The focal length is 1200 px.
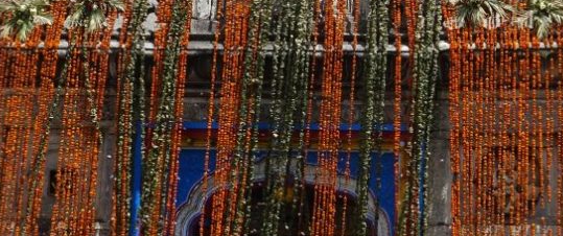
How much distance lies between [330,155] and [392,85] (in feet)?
3.25

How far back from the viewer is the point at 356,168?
12871 millimetres

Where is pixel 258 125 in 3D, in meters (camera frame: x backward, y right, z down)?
(-12.85, -0.24, 0.08)

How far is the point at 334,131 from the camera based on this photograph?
1261cm

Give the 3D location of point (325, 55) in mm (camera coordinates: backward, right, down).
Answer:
(-12466, 457, -646)

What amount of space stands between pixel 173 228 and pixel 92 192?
95 centimetres

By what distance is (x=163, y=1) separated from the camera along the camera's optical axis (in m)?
12.9

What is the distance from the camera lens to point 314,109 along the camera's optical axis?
12803 mm

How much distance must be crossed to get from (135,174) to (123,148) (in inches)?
13.3

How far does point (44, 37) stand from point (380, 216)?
4.04 meters

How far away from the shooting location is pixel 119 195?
498 inches

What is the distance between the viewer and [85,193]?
1289 centimetres

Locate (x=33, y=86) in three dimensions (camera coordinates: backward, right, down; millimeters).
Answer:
(-12910, -2628, -338)

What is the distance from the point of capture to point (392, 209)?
12709 mm

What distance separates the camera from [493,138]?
489 inches

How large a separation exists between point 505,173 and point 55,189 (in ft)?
15.7

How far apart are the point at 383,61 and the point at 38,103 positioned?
3.73 m

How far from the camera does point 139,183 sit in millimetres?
12794
